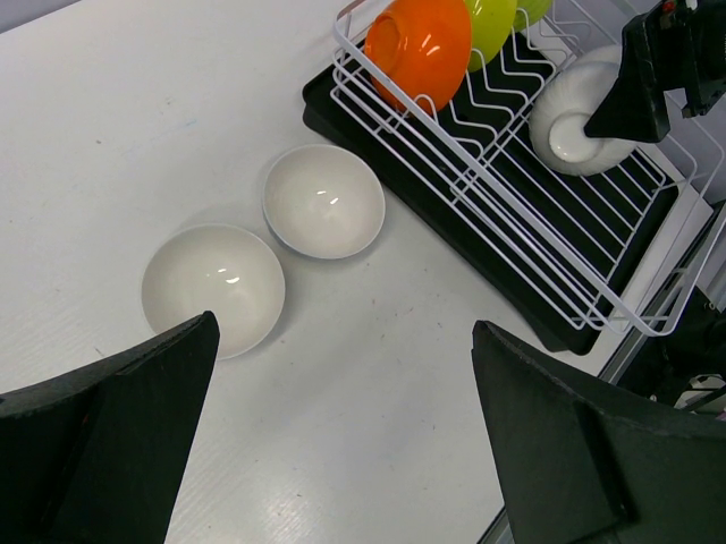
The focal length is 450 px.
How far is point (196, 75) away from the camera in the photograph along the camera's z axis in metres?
0.482

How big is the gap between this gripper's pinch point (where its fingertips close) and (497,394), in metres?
0.054

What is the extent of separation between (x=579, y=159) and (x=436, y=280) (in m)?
0.195

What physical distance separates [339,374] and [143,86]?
363 millimetres

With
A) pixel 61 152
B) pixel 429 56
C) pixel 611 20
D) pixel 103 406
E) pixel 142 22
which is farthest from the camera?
pixel 611 20

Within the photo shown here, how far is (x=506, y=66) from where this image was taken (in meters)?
0.535

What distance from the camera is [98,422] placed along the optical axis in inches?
3.25

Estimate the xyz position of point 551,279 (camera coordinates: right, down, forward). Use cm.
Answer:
(20.6, 0.5, 47.7)

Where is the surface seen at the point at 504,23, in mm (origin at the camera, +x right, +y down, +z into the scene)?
(140, -247, 430)

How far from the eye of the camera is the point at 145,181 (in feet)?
1.440

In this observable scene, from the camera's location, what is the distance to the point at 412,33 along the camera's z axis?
1.255 feet

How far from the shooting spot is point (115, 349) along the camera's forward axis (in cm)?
39.5

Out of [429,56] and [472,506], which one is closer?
[429,56]

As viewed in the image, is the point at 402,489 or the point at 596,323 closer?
the point at 402,489

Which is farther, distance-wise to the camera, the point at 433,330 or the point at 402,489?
the point at 433,330

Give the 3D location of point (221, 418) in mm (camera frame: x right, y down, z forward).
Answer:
(-128, 132, 405)

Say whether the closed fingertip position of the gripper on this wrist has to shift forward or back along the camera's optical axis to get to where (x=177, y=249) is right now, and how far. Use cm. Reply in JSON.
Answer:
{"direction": "forward", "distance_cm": 23.0}

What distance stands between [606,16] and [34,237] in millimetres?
656

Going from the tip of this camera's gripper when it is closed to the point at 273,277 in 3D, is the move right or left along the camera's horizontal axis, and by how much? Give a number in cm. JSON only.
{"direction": "left", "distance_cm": 7.3}

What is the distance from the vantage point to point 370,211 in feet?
1.464

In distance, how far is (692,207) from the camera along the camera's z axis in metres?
0.600

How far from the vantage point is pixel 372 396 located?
0.448m

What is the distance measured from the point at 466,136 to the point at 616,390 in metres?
0.440

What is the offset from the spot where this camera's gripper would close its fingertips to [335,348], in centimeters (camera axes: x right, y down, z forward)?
(-2.0, 5.7, 30.0)

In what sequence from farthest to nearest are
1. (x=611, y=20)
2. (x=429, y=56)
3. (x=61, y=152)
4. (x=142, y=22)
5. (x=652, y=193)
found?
(x=652, y=193) → (x=611, y=20) → (x=142, y=22) → (x=61, y=152) → (x=429, y=56)

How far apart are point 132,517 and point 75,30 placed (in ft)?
1.756

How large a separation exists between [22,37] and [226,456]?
457 mm
